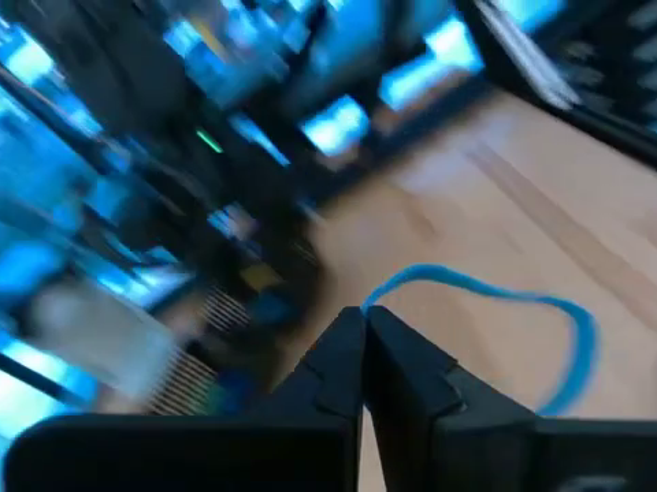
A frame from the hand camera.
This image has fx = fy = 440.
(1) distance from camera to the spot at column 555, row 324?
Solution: About 326mm.
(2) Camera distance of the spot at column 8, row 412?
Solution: About 2938mm.
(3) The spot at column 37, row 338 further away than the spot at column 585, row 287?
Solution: Yes.
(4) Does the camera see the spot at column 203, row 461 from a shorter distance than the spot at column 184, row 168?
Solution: Yes.
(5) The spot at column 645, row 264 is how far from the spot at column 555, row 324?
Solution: About 76mm.
